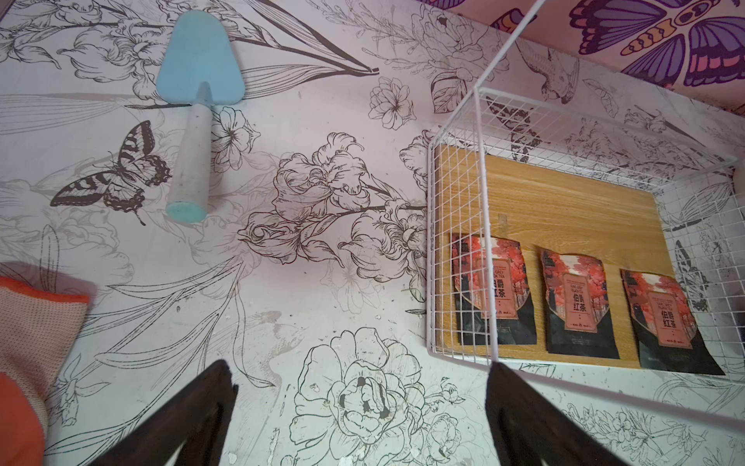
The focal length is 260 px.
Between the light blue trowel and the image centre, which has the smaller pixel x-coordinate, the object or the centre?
The object
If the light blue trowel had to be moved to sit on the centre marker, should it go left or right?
Right
